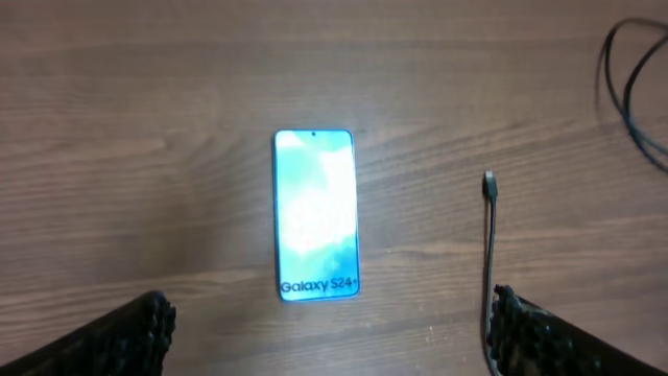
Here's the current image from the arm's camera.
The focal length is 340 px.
[request] If someone looked at this image through the back of the sheet, on which side of the charger would they see the phone, left or right? Answer in JSON.
[reply] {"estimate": "right"}
[request] Which side edge of the image is the charger not nearer to than the phone, left or right? Answer in JSON.
[reply] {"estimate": "left"}
